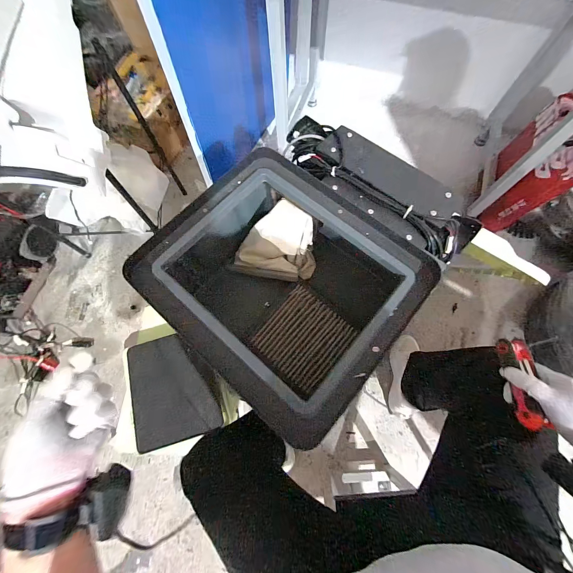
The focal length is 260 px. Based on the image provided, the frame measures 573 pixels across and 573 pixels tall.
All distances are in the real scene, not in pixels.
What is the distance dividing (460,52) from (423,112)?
253 millimetres

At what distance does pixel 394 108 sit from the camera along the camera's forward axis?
4.503 feet

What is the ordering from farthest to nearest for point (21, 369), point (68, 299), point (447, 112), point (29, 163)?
point (447, 112), point (68, 299), point (21, 369), point (29, 163)

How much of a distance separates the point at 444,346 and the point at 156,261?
1005mm

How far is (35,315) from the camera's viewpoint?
3.317 feet

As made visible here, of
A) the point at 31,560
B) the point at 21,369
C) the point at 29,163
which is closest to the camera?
the point at 31,560

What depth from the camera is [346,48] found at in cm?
121.7

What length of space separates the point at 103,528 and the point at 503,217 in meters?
1.38

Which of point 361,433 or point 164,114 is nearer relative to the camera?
point 361,433

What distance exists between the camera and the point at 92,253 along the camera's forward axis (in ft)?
3.61

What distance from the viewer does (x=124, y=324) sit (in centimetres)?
101.3

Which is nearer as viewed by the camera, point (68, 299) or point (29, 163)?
point (29, 163)

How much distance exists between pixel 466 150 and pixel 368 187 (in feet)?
4.10

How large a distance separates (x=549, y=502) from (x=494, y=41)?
59.79 inches

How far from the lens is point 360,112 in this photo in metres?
1.42

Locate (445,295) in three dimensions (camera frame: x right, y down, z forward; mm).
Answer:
(622, 37, 1009)

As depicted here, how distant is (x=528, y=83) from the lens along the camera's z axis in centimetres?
103.5

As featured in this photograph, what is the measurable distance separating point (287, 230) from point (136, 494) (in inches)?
37.10

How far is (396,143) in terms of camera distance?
1.32 meters

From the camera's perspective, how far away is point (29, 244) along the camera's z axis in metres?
0.98

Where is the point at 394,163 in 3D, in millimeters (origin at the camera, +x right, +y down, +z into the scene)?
(204, -233, 488)

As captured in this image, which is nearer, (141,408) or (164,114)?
(141,408)

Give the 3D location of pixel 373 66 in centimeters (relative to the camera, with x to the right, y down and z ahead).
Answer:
(42.7, -108.6, 127.4)
